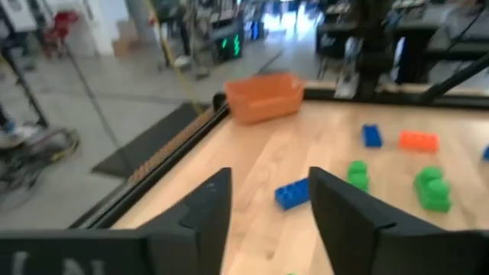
(1) Along the approach vector, what's the offset from the TCP to the blue block @ x=293, y=193?
[A] 5.1 cm
[B] 2.4 cm
[C] 10.9 cm
[D] 23.2 cm
Solution: D
